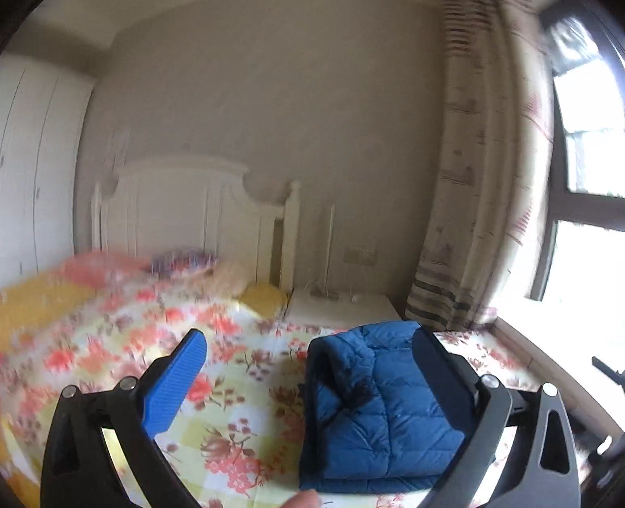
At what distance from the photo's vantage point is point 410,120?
3.784 ft

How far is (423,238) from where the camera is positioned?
130.3cm

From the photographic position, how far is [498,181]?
67.5cm

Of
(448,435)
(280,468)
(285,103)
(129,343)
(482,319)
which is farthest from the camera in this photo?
(285,103)

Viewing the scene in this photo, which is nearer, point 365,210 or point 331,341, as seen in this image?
point 331,341

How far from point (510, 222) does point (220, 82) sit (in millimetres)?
1560

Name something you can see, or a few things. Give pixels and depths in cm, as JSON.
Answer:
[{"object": "blue puffy jacket", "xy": [374, 414], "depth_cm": 22.9}, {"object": "flowery bed cover", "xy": [245, 398], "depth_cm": 36.0}]

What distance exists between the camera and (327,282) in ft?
4.454

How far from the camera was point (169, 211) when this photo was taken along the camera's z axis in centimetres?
128.7

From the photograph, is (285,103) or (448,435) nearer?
(448,435)

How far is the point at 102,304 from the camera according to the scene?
17.50 inches

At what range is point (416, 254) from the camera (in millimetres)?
1325

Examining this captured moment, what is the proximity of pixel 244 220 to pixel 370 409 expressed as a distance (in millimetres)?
1190

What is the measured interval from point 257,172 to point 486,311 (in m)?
1.208

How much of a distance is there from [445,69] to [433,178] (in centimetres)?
71.4

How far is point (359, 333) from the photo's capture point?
1.331 feet

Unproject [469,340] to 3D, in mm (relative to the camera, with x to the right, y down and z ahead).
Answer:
(461, 248, 592)

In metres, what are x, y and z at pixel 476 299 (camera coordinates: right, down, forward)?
(0.517, 0.139, 0.656)
